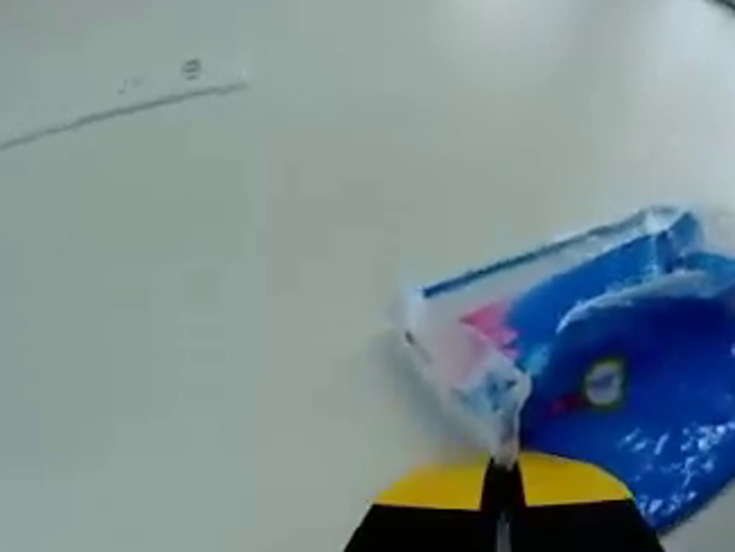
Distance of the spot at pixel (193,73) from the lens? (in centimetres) ~28.9 cm.
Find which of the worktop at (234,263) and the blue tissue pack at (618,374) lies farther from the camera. The worktop.
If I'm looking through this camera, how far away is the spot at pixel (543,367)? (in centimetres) ~12.4 cm.
